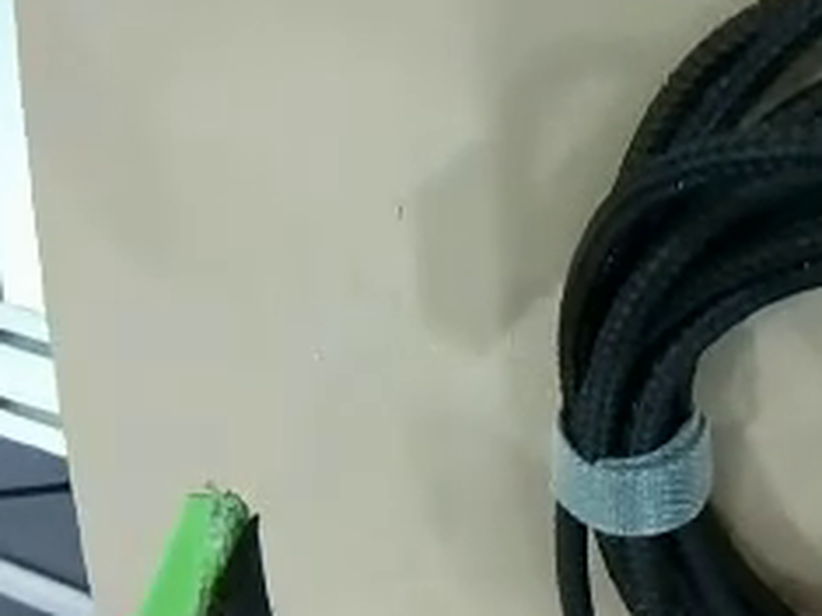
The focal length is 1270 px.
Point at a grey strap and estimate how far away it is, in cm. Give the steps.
Position in the image: (634, 484)
Endpoints: (553, 488), (710, 472)
Span in pixels = √((710 - 553)² + (488 - 472)²) = 158 px
Actual span ≈ 1.9 cm
Depth = focal length · actual span / span in pixels = 1270 · 1.9 / 158 = 15.3 cm
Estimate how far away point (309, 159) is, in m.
0.163
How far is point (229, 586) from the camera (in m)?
0.123
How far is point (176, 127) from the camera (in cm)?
16.6
